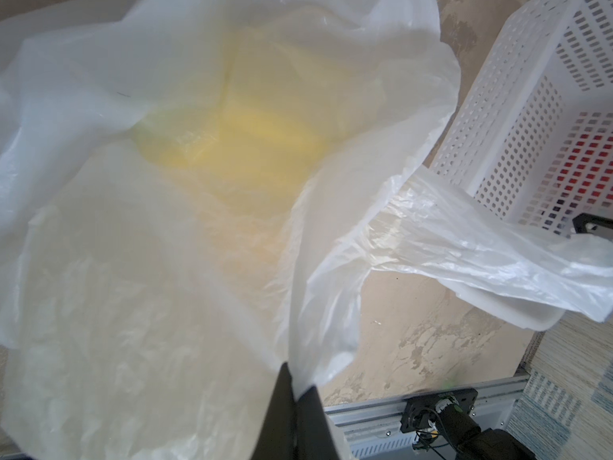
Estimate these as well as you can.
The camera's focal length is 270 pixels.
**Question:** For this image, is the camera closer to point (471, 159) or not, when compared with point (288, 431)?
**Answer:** No

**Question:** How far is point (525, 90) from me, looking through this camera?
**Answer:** Approx. 28.2 centimetres

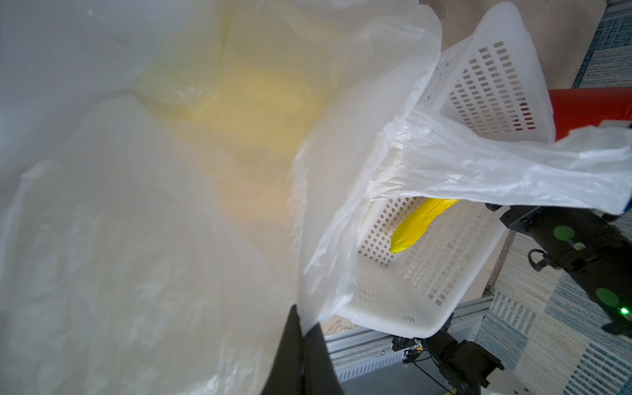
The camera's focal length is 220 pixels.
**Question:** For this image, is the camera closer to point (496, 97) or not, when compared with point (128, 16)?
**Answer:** No

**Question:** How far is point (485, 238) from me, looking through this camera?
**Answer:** Approx. 34.6 centimetres

